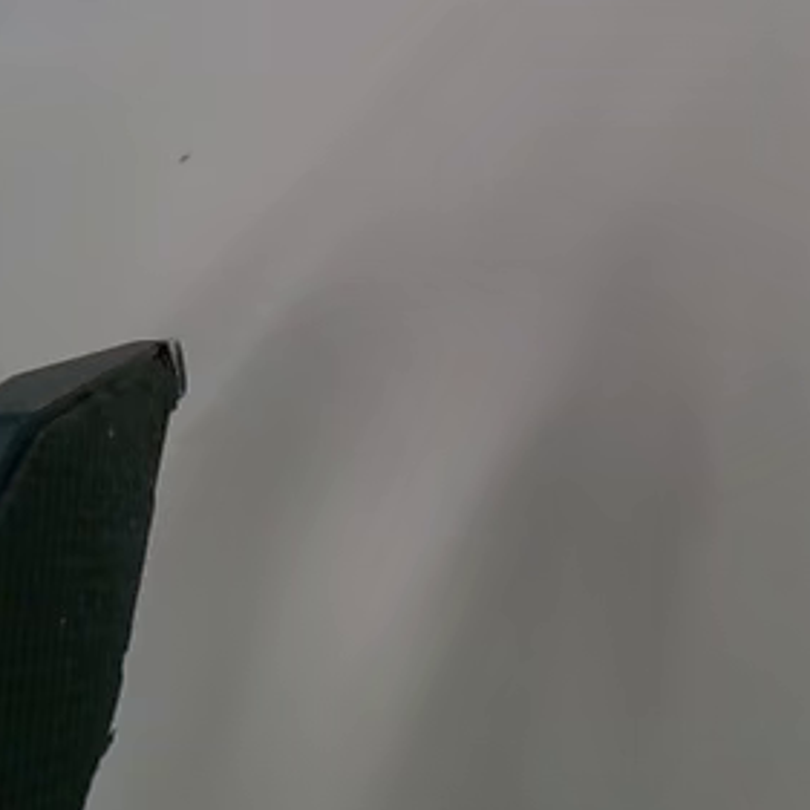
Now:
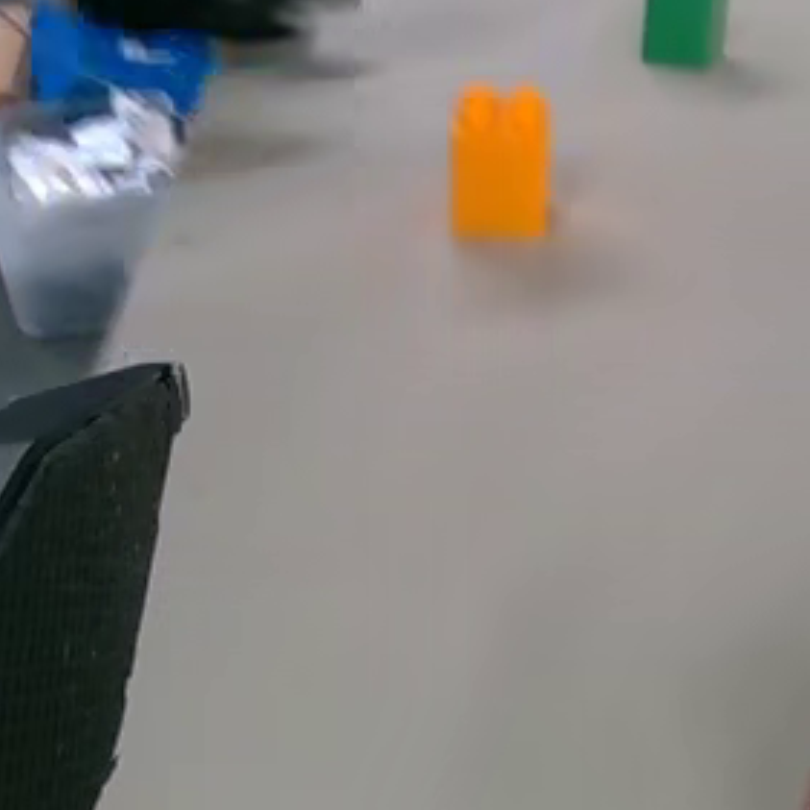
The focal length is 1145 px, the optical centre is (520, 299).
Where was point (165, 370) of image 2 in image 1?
on the gripper
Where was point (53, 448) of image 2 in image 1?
on the gripper
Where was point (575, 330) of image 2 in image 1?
out of view
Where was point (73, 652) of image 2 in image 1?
on the gripper
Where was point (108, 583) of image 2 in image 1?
on the gripper
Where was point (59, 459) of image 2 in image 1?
on the gripper
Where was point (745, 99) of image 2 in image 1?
out of view
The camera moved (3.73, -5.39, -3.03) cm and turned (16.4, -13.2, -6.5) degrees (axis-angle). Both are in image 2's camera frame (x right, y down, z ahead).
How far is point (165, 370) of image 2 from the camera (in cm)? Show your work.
In image 1: it moves with the camera, so can't triangulate
Depth ≈ 10.2 cm
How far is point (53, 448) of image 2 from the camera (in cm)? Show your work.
In image 1: it moves with the camera, so can't triangulate
Depth ≈ 7.8 cm
